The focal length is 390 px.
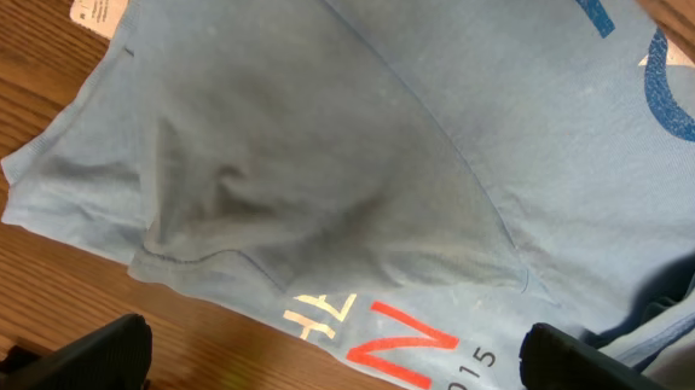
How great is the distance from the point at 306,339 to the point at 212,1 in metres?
0.185

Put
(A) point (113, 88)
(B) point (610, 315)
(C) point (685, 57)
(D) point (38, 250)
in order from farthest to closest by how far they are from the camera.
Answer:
(D) point (38, 250) > (B) point (610, 315) > (A) point (113, 88) > (C) point (685, 57)

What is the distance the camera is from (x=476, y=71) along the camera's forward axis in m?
0.164

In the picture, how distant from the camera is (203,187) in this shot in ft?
0.639

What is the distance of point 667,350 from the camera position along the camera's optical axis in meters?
0.208

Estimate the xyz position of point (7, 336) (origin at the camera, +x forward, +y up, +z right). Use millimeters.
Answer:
(263, -98, -235)

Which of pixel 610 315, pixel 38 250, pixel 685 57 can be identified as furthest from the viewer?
pixel 38 250

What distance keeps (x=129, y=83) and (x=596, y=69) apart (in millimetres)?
202

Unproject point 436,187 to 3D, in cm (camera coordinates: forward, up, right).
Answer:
(18.5, 0.3, 4.2)

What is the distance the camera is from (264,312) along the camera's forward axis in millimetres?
229

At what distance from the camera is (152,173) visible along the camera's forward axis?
0.656ft

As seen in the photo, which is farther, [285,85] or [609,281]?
[609,281]

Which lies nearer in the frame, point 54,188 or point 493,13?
point 493,13

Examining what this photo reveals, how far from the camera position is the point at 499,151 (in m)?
0.176

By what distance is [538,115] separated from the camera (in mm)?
168

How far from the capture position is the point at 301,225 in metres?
0.195

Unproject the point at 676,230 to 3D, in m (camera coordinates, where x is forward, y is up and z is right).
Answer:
(0.185, -0.016, 0.154)

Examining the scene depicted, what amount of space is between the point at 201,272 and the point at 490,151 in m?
0.168

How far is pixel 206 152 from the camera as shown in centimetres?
18.8

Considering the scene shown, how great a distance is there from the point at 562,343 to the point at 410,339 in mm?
158

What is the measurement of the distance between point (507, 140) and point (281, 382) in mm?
207

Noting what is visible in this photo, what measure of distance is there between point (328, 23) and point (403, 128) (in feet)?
0.178
